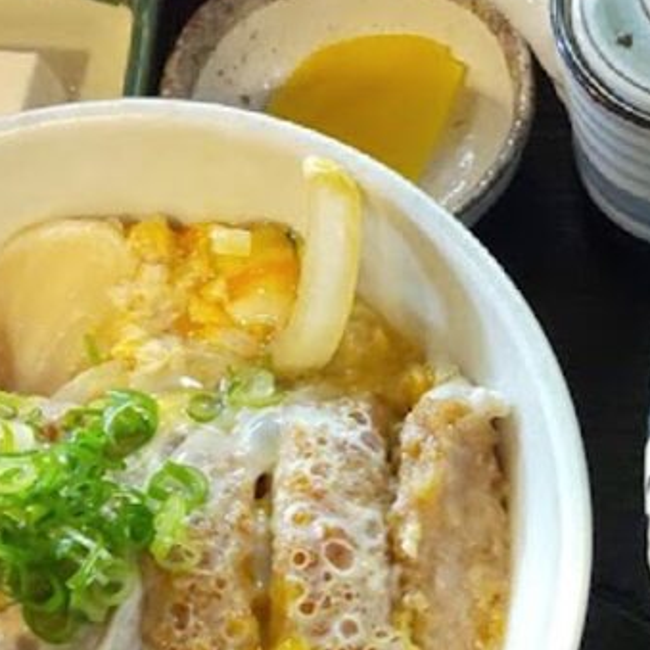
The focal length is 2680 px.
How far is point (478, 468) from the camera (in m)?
0.565
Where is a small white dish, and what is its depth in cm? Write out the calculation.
Pixel: (351, 8)
Endpoints: (209, 0), (528, 104)
Size in the image = sqrt((528 - 209)**2 + (104 - 0)**2) = 336 px
True size ~ 8.4 cm
Depth = focal length * true size / size in the image = 2680 * 8.4 / 336 = 67.0 cm
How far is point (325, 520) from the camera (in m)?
0.547
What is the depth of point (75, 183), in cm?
58.7
